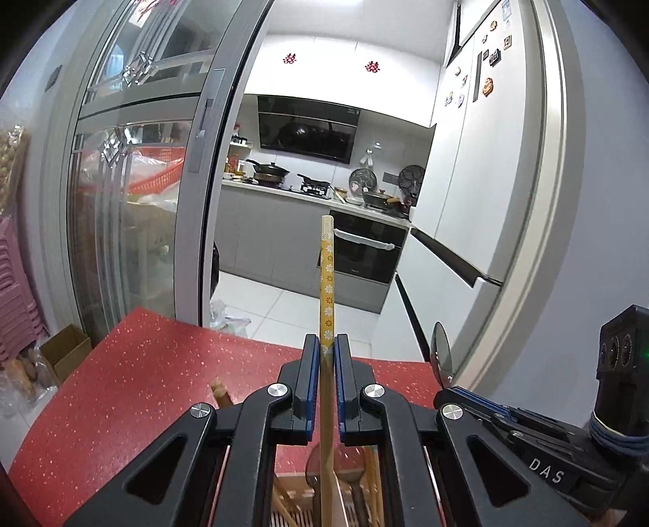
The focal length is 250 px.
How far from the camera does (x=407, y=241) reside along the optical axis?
1315 mm

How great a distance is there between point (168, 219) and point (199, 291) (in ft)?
0.82

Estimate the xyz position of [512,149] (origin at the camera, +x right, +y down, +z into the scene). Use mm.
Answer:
(440, -303, 412)

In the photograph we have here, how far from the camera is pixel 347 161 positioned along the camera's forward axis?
2089mm

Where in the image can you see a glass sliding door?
(142,203)

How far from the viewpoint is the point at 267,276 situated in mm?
2035

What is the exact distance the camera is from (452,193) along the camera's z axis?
78.2 centimetres

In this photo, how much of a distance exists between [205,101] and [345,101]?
1657 mm

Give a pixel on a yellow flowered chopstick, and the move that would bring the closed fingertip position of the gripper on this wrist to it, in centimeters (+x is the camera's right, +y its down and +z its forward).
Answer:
(327, 284), offset (0.0, -3.1, 0.4)

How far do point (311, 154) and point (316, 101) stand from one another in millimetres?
527

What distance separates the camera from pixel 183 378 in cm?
36.2

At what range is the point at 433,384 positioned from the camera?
0.50 m

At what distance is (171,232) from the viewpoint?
0.59 m

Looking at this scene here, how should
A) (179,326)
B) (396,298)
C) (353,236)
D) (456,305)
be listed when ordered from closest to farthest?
(179,326)
(456,305)
(396,298)
(353,236)

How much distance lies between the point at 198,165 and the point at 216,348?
366mm

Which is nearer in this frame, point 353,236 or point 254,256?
point 353,236

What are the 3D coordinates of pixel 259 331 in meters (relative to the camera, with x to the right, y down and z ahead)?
(-0.414, 0.331, 1.470)

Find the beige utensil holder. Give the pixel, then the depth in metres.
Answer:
[297,485], 0.152 metres

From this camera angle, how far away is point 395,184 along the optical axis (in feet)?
6.97

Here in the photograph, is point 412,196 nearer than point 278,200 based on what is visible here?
No
